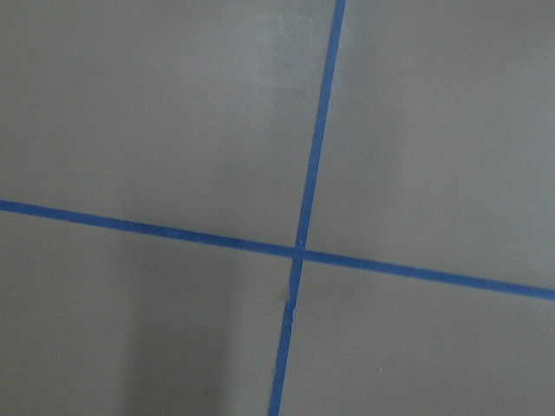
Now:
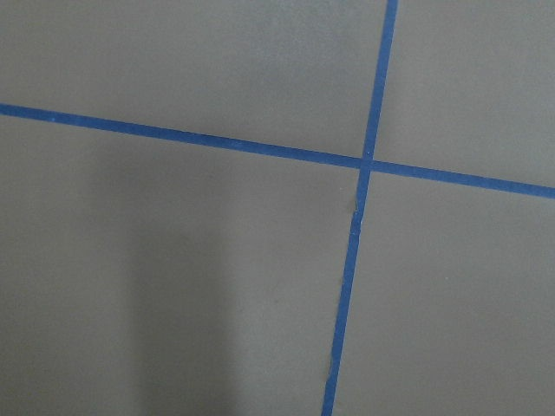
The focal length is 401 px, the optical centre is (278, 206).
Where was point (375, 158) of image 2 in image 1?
[307, 248]
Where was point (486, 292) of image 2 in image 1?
[421, 385]
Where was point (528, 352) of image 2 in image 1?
out of view
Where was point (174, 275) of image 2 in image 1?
[104, 364]
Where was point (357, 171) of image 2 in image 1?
[290, 260]
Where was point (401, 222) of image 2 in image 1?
[334, 311]
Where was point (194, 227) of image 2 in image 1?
[127, 314]
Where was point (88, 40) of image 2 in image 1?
[38, 134]
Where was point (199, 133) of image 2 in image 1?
[137, 222]
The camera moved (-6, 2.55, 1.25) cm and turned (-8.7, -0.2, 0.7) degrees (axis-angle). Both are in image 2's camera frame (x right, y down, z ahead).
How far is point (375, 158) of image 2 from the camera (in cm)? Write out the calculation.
In image 1: (307, 248)
Lens distortion: small
With the camera's turn undone = (307, 248) rotated by (8.7, 0.2, -0.7) degrees = (308, 187)
Disparity in x = 308 - 375 = -67 px
Pixels from centre = 308 - 278 = 30 px
Depth = (focal length · move right - pixels from centre · move ahead) / disparity = (401 · (-6) - 30 · 1.25) / (-67) = (-2406 - 37.5) / (-67) = -2443.5 / (-67) = 36.5 cm
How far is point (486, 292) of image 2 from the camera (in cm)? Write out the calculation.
In image 1: (421, 385)
Lens distortion: small
With the camera's turn undone = (421, 385) rotated by (8.7, 0.2, -0.7) degrees = (417, 315)
Disparity in x = 417 - 486 = -69 px
Pixels from centre = 417 - 278 = 139 px
Depth = (focal length · move right - pixels from centre · move ahead) / disparity = (401 · (-6) - 139 · 1.25) / (-69) = (-2406 - 173.75) / (-69) = -2579.75 / (-69) = 37.4 cm
